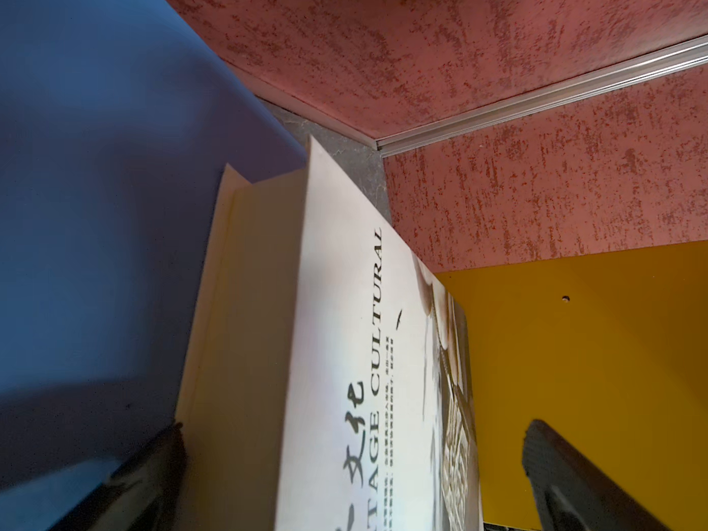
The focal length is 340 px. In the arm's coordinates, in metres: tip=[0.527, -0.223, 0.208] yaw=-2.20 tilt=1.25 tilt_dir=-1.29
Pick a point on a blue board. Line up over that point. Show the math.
Blue board: pixel (29, 206)
Going straight down, the gripper lands at: (326, 443)
Error right in the picture ≈ -0.066 m
Error up in the picture ≈ 0.051 m
Picture right, in the arm's axes = (cos(yaw), sin(yaw)) = (cos(-2.20), sin(-2.20)) = (-0.589, -0.808)
Picture up, in the arm's axes = (-sin(yaw), cos(yaw)) = (0.808, -0.589)
Move = error right × picture right + error up × picture up = -0.066 × (-0.589, -0.808) + 0.051 × (0.808, -0.589) = (0.080, 0.023) m
New position = tip + move = (0.527, -0.223) + (0.080, 0.023) = (0.607, -0.200) m
Distance to move = √(0.080² + 0.023²) = 0.083 m
Lined up before moving (within 0.02 m)? 0.083 ≥ 0.02, so no
